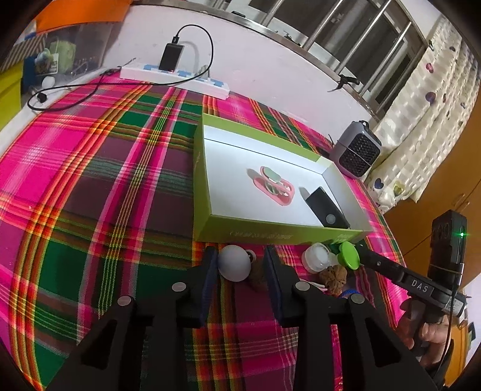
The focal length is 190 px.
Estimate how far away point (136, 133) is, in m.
0.18
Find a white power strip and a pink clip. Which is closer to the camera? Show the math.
White power strip: at (136, 71), depth ≈ 26.5 cm
Pink clip: at (276, 188), depth ≈ 20.2 cm
Depths: 20.2 < 26.5
Closer to the camera: pink clip
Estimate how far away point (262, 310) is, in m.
0.12
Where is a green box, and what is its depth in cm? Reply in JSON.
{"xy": [231, 209], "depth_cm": 17.1}
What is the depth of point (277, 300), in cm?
7.2
